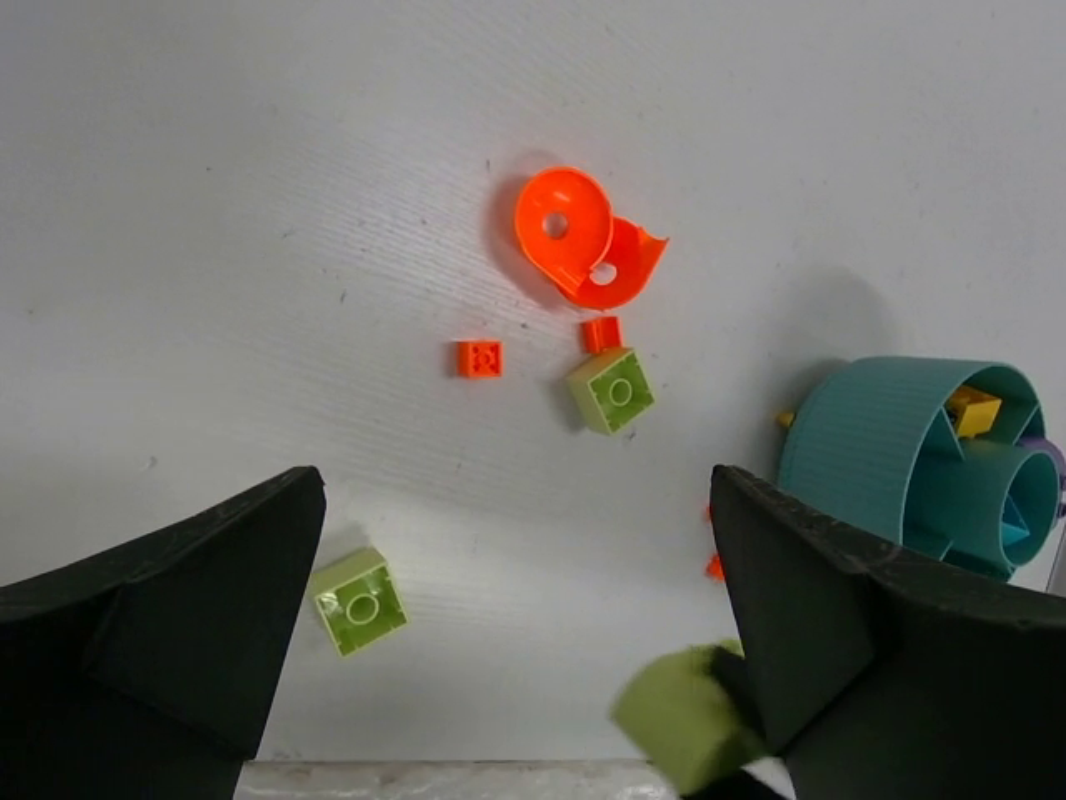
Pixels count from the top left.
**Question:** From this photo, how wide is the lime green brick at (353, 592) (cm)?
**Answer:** Something like 3.0 centimeters.

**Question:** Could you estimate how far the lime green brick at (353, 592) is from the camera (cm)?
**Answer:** Close to 26.4 centimeters.

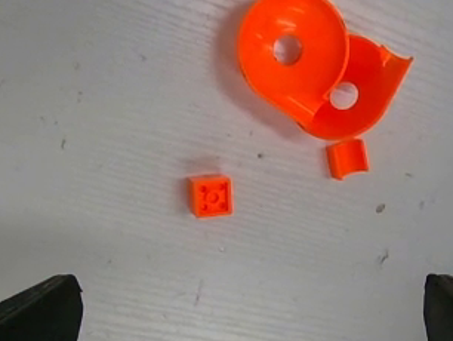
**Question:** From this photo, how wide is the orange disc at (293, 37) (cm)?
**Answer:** Something like 4.6 centimeters.

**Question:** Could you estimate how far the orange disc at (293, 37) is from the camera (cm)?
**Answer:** Close to 25.0 centimeters.

